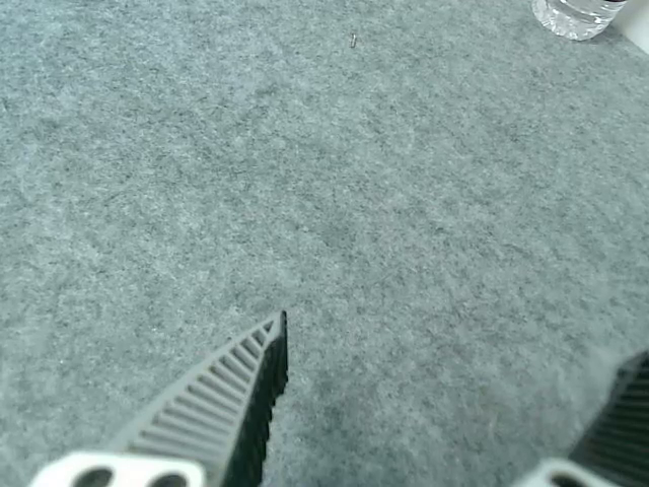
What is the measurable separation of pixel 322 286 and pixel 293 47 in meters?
0.112

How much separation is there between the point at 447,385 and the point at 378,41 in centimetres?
15.6

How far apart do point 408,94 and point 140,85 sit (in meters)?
0.113

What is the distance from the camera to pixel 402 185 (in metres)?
0.182

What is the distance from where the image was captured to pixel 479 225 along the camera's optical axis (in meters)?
0.182

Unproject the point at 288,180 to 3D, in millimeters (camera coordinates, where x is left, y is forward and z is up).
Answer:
(10, 176, 22)

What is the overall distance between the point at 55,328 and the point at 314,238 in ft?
0.283

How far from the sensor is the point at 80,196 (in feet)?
0.512

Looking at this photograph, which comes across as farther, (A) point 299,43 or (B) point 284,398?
(A) point 299,43

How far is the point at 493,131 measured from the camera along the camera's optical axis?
0.209 meters

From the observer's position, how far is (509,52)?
0.240 metres

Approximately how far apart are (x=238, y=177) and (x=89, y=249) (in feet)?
0.185

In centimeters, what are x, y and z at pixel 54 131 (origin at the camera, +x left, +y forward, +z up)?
(9.1, 16.2, 3.7)

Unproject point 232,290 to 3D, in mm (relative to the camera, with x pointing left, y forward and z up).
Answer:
(27, 153, -18)

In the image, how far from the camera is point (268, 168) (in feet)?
0.578

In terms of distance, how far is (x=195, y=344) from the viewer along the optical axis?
0.144 meters

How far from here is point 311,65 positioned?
202 millimetres

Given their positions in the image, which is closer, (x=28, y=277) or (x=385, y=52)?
(x=28, y=277)

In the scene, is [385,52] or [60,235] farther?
[385,52]

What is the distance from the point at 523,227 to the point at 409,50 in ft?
0.325

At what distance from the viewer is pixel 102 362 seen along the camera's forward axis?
0.450ft
